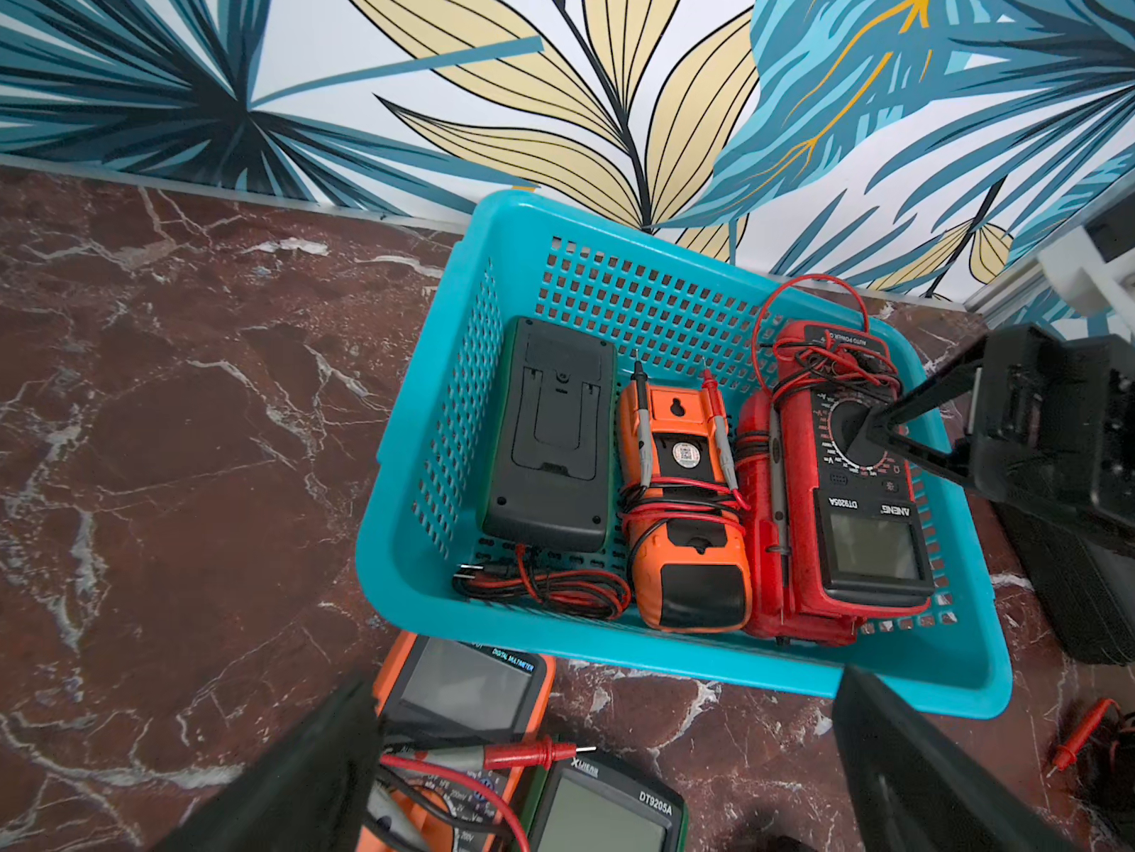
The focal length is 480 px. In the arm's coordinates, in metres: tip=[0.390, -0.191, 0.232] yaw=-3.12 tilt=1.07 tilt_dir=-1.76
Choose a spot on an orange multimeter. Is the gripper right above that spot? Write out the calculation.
Orange multimeter: at (466, 686)
Spot straight below the gripper: (484, 724)
Offset right in the picture: about -0.012 m
Offset up in the picture: about 0.015 m
Picture right, in the arm's axes = (cos(yaw), sin(yaw)) = (cos(-3.12), sin(-3.12)) = (-1.000, -0.022)
Picture up, in the arm's axes = (-sin(yaw), cos(yaw)) = (0.022, -1.000)
Move = offset right * picture right + offset up * picture up = -0.012 * (-1.000, -0.022) + 0.015 * (0.022, -1.000) = (0.012, -0.015) m
Goal = tip + move = (0.390, -0.191) + (0.012, -0.015) = (0.402, -0.206) m
Distance to move = sqrt(0.012^2 + (-0.015)^2) = 0.019 m
Lined up (within 0.02 m)? 0.019 < 0.02, so yes
